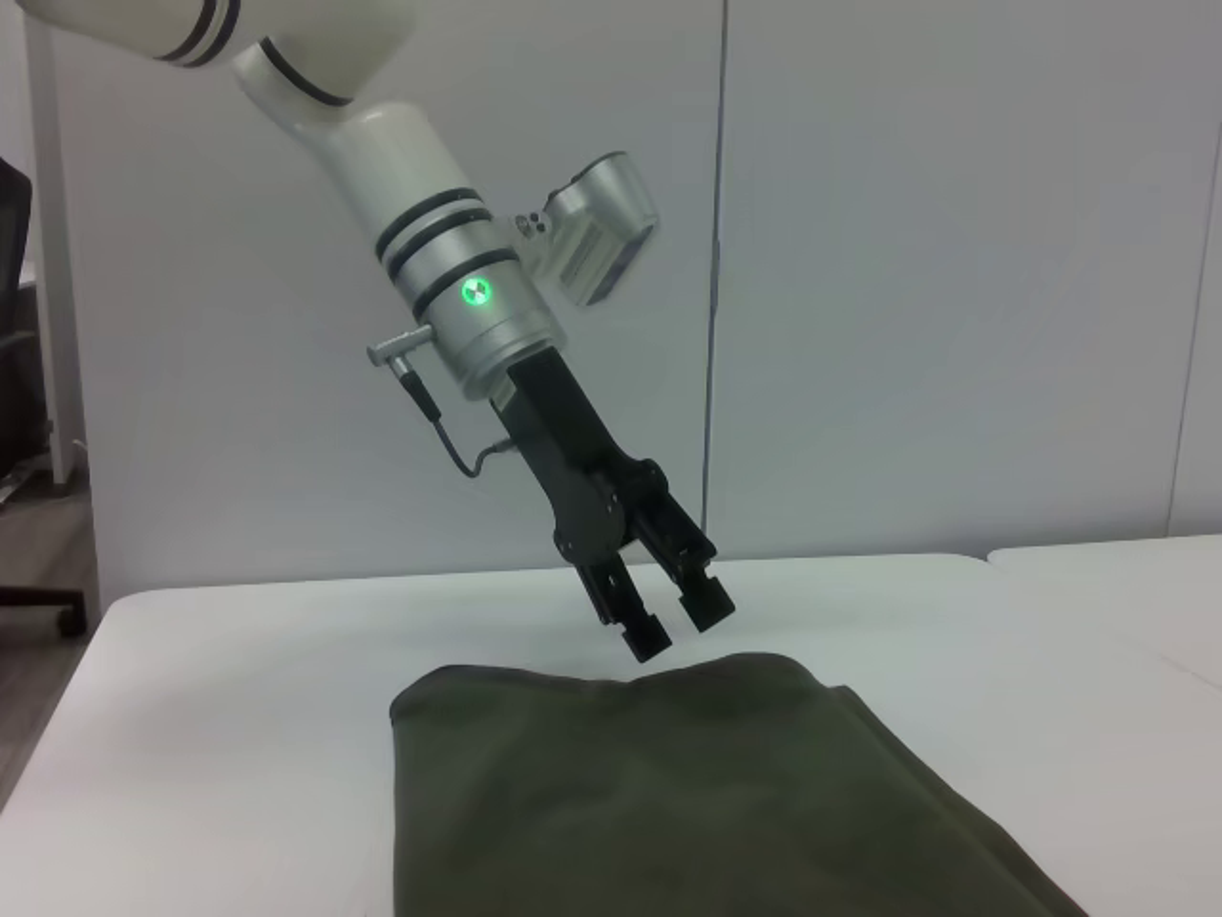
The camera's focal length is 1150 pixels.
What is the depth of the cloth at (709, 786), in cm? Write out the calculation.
True span ≈ 23.4 cm
Edge pixels: (396, 786), (946, 786)
Span in the image = 946 - 396 = 550 px
Depth = focal length × true span / span in the image = 1150 × 23.4 / 550 = 48.9 cm
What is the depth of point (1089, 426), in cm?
90.8
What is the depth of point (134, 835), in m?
0.47
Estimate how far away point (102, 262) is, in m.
0.70
